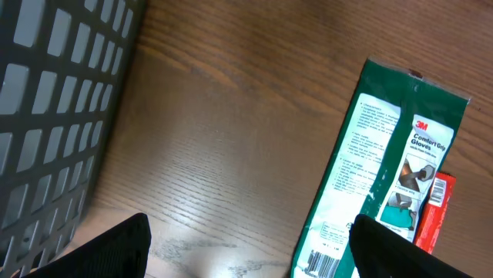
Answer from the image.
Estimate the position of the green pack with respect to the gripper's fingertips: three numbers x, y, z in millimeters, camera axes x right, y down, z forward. (180, -52, 195)
